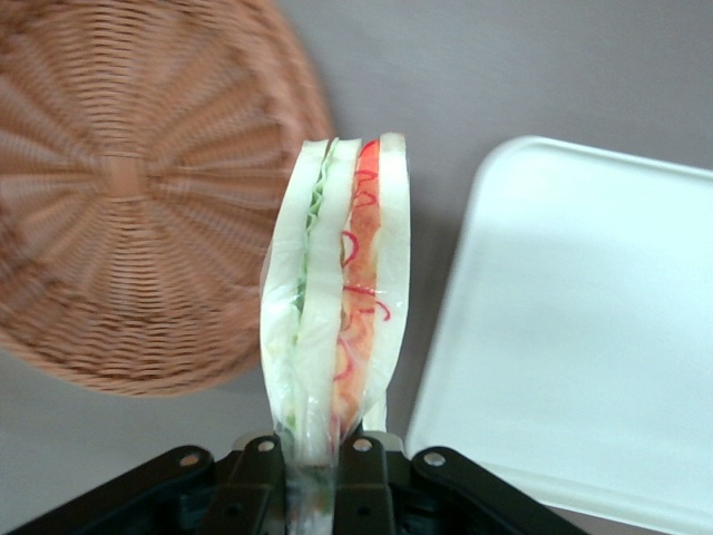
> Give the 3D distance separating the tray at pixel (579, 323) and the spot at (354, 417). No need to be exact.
234 millimetres
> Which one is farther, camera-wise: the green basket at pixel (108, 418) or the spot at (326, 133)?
No green basket in view, so I can't say.
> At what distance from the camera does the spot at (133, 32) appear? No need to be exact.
267 millimetres
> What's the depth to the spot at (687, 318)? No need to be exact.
294 millimetres
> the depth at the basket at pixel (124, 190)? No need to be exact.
297 millimetres
